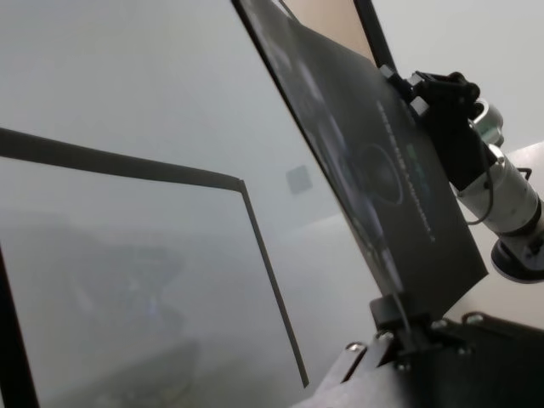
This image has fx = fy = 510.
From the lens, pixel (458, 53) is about one hundred sixty centimetres away.
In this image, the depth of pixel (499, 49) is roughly one hundred fifty-seven centimetres.
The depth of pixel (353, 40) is one hundred fifty-three centimetres.
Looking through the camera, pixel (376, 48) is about one hundred fifty-seven centimetres away.
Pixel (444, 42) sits one hundred sixty centimetres from the camera.
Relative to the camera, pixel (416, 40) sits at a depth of one hundred sixty-two centimetres.
